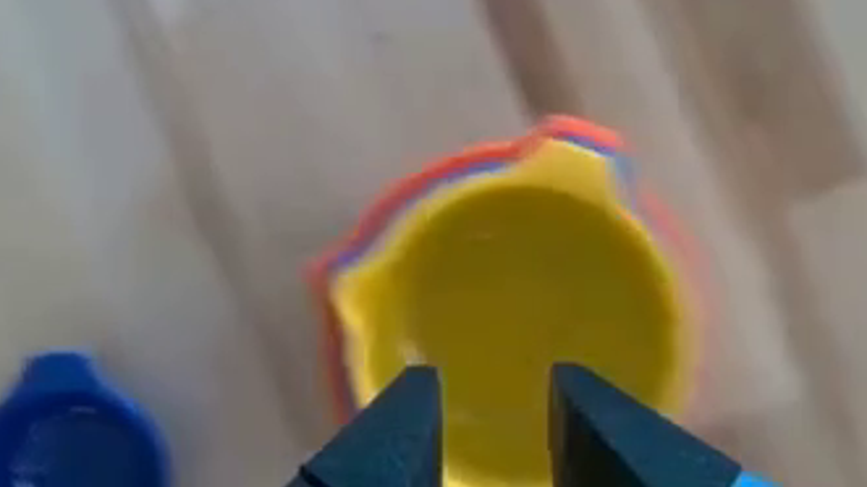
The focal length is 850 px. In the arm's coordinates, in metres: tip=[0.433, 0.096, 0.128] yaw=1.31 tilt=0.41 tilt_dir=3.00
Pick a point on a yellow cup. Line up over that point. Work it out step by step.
Yellow cup: at (517, 315)
Going straight down, the gripper lands at: (487, 353)
Error right in the picture ≈ 0.007 m
Error up in the picture ≈ 0.009 m
Picture right, in the arm's axes = (cos(yaw), sin(yaw)) = (cos(1.31), sin(1.31)) = (0.258, 0.966)
Picture up, in the arm's axes = (-sin(yaw), cos(yaw)) = (-0.966, 0.258)
Move = error right × picture right + error up × picture up = 0.007 × (0.258, 0.966) + 0.009 × (-0.966, 0.258) = (-0.007, 0.009) m
Goal = tip + move = (0.433, 0.096) + (-0.007, 0.009) = (0.426, 0.105) m
Length of the move = √((-0.007)² + 0.009²) = 0.011 m
Lined up to begin with (within 0.02 m)? 0.011 < 0.02, so yes
